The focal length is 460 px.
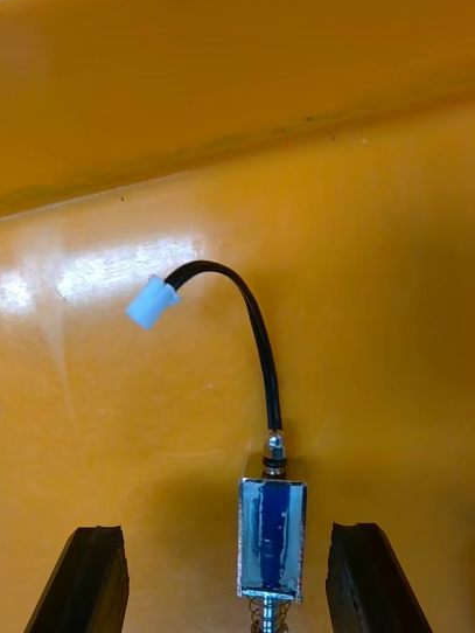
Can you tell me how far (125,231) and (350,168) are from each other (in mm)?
59

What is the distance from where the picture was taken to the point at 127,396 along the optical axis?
121 mm

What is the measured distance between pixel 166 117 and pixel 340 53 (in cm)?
3.5

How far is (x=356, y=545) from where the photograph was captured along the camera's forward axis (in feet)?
0.30

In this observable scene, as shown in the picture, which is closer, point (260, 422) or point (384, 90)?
point (384, 90)

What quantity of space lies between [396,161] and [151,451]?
0.318 feet

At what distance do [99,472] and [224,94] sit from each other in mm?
98

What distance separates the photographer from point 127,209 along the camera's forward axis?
118 mm

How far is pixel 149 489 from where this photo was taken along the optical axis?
122 millimetres

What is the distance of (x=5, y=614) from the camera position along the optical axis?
4.95 inches

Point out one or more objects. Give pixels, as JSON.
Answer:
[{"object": "black cable", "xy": [258, 324]}]

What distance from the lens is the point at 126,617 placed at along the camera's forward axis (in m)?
0.12

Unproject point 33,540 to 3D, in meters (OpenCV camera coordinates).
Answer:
(-0.057, 0.062, 0.124)

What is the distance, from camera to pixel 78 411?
0.12m

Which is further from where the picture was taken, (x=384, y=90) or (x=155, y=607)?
(x=155, y=607)

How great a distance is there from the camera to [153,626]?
0.406ft

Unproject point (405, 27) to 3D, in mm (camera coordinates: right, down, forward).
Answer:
(28, -49, 78)

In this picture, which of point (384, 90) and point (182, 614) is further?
point (182, 614)
